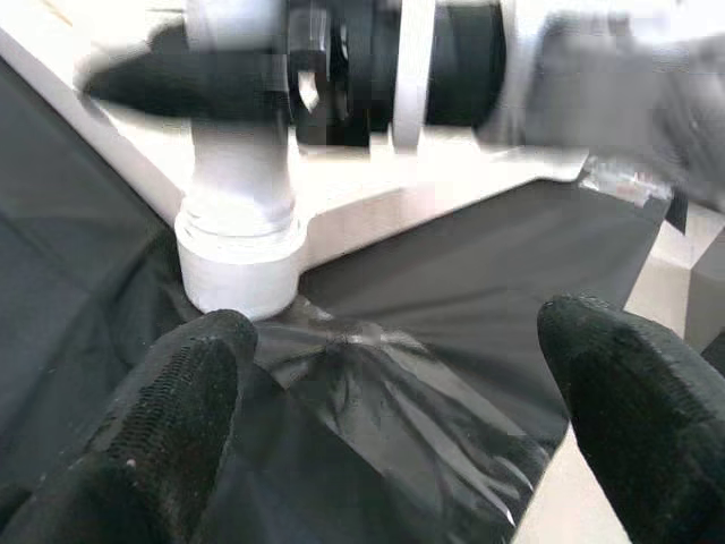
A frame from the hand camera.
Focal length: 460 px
In the real scene, the point at (210, 342) and the point at (144, 324) are separated by 15 cm, point to point.
distance from the point at (164, 398) to the point at (682, 425) is roughly 7 cm
In camera coordinates, the point at (630, 503) has a depth of 7 cm.
Of the pair the point at (358, 383) and the point at (682, 425), the one farther out is the point at (358, 383).
